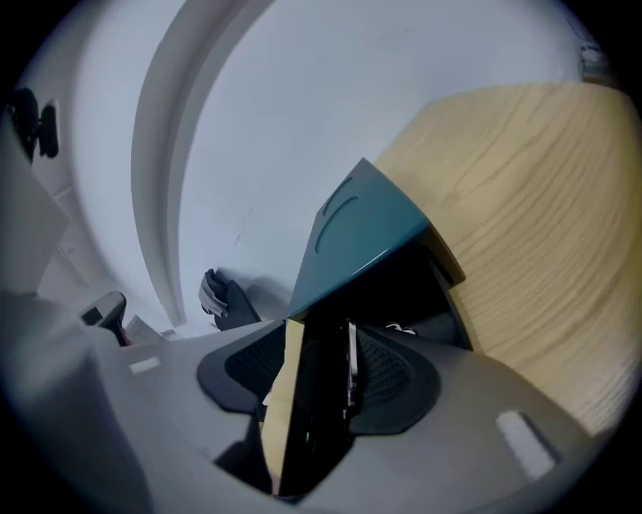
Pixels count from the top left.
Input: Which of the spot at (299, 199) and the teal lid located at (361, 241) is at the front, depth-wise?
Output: The teal lid located at (361, 241).
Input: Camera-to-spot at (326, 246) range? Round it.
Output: ~5 inches.
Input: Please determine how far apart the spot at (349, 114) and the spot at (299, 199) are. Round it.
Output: ~12 inches.
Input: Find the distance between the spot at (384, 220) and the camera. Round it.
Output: ~4 inches.
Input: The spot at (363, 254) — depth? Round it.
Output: ~4 inches.
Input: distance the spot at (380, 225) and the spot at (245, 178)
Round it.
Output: ~22 inches.
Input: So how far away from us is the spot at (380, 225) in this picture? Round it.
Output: ~4 inches.
